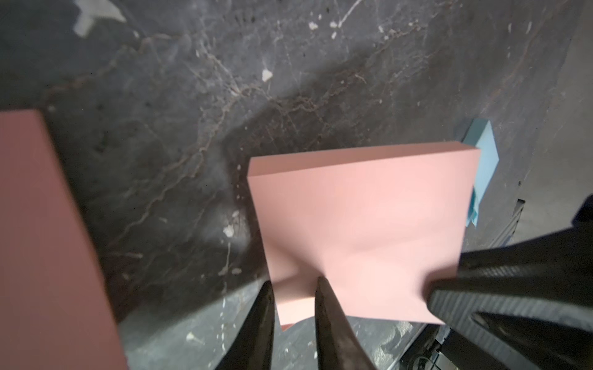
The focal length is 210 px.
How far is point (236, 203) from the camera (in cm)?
8.1
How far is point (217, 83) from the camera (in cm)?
6.6
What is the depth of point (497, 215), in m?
0.343
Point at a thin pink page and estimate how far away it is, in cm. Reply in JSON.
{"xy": [369, 249], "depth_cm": 8.2}
